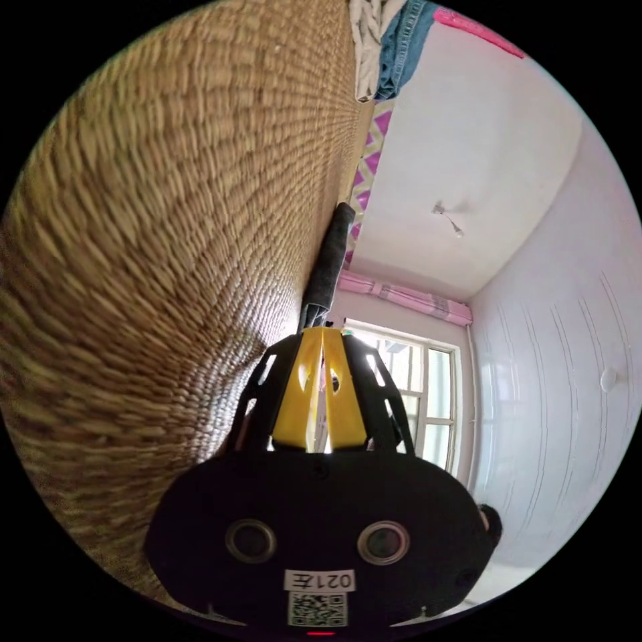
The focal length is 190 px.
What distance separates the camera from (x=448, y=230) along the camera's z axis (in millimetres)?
1924

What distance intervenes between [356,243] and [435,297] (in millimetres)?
1524

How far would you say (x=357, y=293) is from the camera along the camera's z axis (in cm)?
278.7

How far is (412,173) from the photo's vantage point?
58.74 inches

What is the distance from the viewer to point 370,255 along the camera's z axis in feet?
8.602

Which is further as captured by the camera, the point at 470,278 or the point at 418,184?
the point at 470,278

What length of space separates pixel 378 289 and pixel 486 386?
7.339 feet

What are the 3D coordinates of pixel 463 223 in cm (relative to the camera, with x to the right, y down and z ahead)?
(173.4, -126.1, 176.0)

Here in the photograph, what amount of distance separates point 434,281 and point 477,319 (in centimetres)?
100.6

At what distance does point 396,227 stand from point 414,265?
0.708 m

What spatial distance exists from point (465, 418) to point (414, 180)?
3.206 m

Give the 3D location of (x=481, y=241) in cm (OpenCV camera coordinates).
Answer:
(211.0, -111.6, 184.8)

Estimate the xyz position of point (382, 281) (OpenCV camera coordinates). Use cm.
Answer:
(95.8, -72.0, 295.5)

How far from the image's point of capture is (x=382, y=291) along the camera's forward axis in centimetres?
269.4

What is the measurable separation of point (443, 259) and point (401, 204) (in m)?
1.037

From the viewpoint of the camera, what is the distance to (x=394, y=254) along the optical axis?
8.184ft

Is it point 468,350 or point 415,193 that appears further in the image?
point 468,350

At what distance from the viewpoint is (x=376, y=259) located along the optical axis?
8.670 feet

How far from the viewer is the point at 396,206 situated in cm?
188.9

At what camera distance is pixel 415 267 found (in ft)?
8.480

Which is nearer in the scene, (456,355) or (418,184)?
(418,184)
